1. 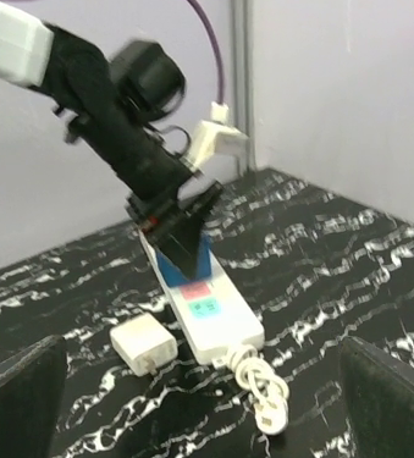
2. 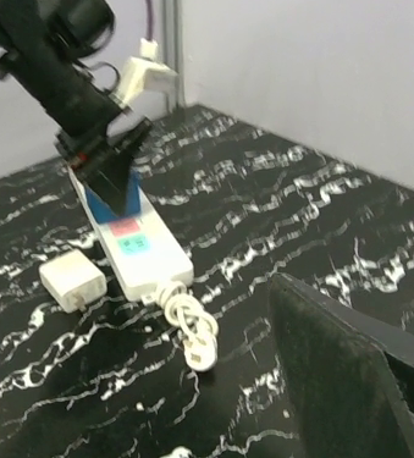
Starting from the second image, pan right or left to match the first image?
left
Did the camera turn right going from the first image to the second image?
yes
